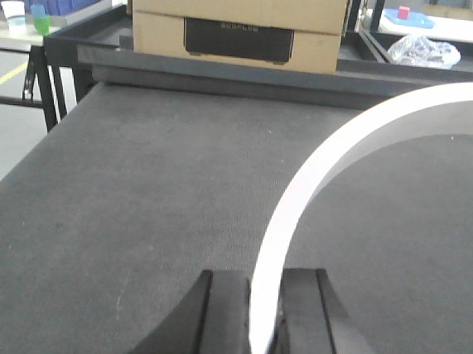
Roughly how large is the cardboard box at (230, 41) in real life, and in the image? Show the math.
Real span ≈ 45.8 cm
Opposite edges: (134, 31), (337, 54)
Span in pixels = √((337 - 134)² + (54 - 31)²) = 204 px
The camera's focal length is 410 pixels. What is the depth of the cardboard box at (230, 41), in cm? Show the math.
Depth = focal length · real span / span in pixels = 410 · 45.8 / 204 = 92.0 cm
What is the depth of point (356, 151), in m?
0.148
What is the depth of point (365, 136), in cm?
14.5
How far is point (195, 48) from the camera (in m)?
0.937
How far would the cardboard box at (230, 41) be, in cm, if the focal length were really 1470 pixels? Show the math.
Depth = focal length · real span / span in pixels = 1470 · 45.8 / 204 = 330.0 cm
